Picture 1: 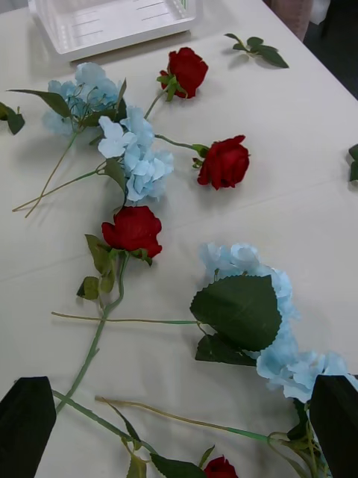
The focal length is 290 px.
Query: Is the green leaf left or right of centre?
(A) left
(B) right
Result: B
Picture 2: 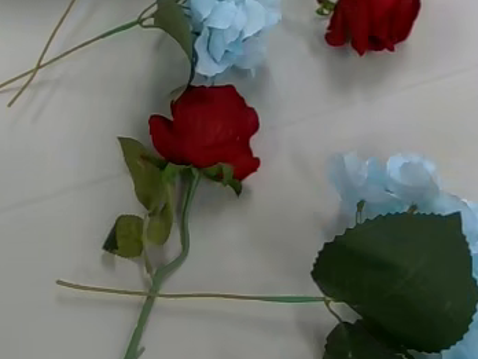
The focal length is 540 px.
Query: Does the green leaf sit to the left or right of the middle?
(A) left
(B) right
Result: B
